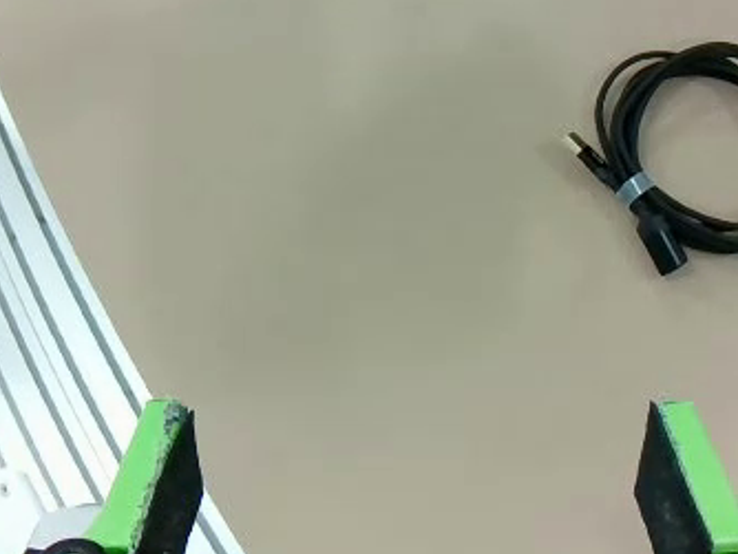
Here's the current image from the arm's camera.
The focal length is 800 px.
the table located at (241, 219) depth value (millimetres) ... 446
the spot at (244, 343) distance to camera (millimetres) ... 426
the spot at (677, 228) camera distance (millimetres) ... 412
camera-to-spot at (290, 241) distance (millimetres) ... 441
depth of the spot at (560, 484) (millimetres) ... 391
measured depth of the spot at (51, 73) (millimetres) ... 488
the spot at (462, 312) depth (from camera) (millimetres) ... 421
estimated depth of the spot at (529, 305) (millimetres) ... 419
